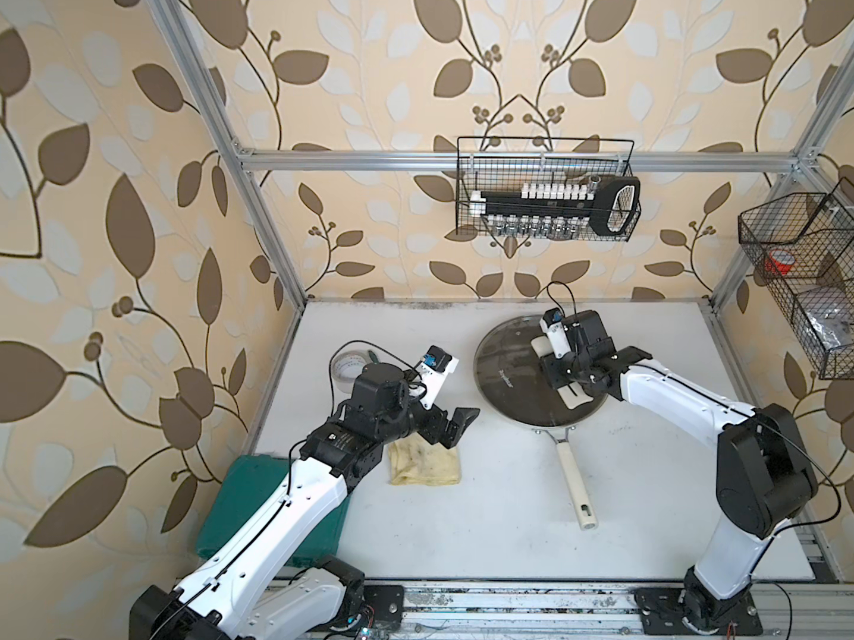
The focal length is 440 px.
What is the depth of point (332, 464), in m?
0.521
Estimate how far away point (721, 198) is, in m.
1.018
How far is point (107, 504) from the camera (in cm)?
64.4
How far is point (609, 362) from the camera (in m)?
0.671
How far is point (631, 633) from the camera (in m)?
0.736
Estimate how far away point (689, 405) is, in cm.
55.6
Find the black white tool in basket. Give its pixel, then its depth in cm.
(540, 207), 84.7 cm
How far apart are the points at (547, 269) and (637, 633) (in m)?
0.830
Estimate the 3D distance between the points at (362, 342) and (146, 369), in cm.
39.1
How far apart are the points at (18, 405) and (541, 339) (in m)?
0.814
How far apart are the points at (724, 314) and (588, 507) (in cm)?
81.4
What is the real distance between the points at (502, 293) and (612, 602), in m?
0.795
